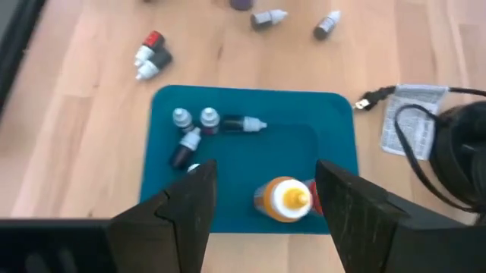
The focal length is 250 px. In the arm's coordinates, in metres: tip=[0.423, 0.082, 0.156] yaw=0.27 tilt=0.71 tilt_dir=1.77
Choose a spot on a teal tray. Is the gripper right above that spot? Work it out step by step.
Teal tray: at (250, 164)
Going straight down, the gripper lands at: (245, 207)
Offset right in the picture ≈ 0.006 m
Offset up in the picture ≈ 0.046 m
Picture right, in the arm's axes = (cos(yaw), sin(yaw)) = (cos(0.27), sin(0.27)) = (0.964, 0.267)
Picture up, in the arm's axes = (-sin(yaw), cos(yaw)) = (-0.267, 0.964)
Move = offset right · picture right + offset up · picture up = 0.006 · (0.964, 0.267) + 0.046 · (-0.267, 0.964) = (-0.006, 0.046) m
Target = tip + move = (0.423, 0.082) + (-0.006, 0.046) = (0.417, 0.128) m
Distance to move = √((-0.006)² + 0.046²) = 0.046 m
Lined up (within 0.02 m)? 0.046 ≥ 0.02, so no
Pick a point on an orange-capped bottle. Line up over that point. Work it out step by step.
Orange-capped bottle: at (282, 199)
Going straight down, the gripper lands at: (245, 207)
Offset right in the picture ≈ 0.019 m
Offset up in the picture ≈ -0.001 m
Picture right, in the arm's axes = (cos(yaw), sin(yaw)) = (cos(0.27), sin(0.27)) = (0.964, 0.267)
Picture up, in the arm's axes = (-sin(yaw), cos(yaw)) = (-0.267, 0.964)
Move = offset right · picture right + offset up · picture up = 0.019 · (0.964, 0.267) + (-0.001) · (-0.267, 0.964) = (0.019, 0.004) m
Target = tip + move = (0.423, 0.082) + (0.019, 0.004) = (0.442, 0.086) m
Distance to move = √(0.019² + 0.004²) = 0.019 m
Lined up before moving (within 0.02 m)? 0.019 < 0.02, so yes
